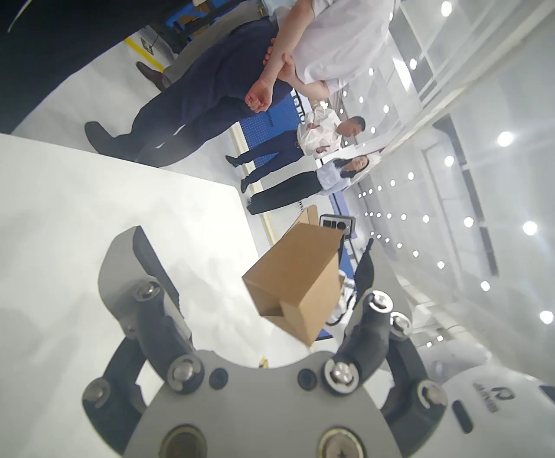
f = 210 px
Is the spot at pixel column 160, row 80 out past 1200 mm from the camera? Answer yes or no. yes
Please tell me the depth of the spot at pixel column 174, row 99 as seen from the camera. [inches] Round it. 33 in
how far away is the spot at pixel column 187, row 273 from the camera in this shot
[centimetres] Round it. 44 cm
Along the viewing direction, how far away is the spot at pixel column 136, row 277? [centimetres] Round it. 8 cm
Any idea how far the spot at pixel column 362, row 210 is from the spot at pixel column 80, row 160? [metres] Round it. 6.09 m
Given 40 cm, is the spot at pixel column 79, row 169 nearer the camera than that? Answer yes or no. yes
